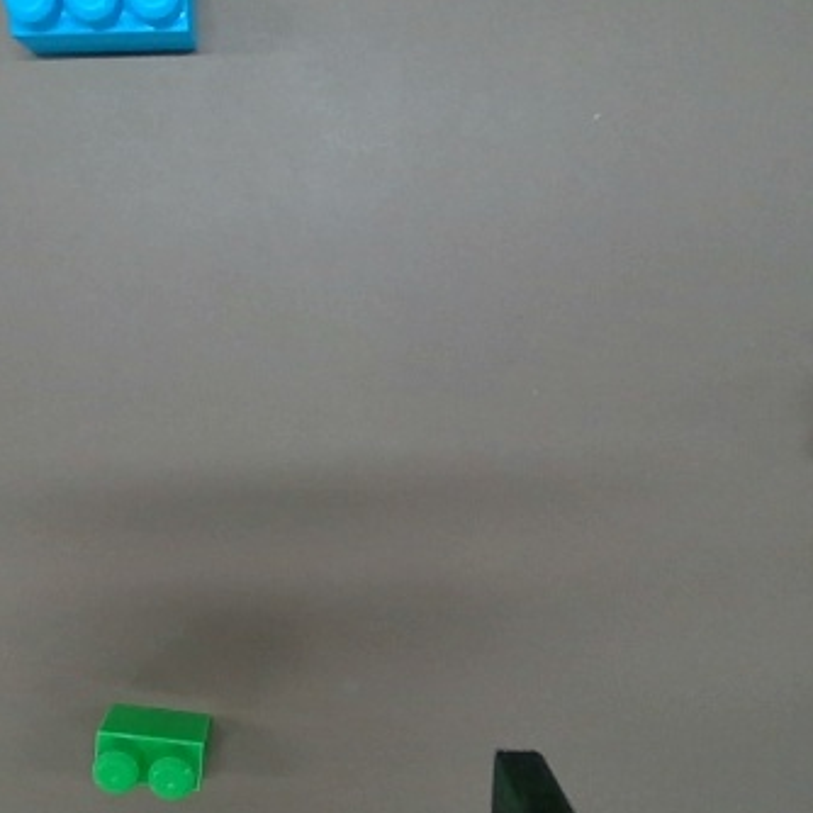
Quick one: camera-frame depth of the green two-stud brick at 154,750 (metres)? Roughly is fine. ~0.54 m
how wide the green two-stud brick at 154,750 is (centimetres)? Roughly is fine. ~6 cm
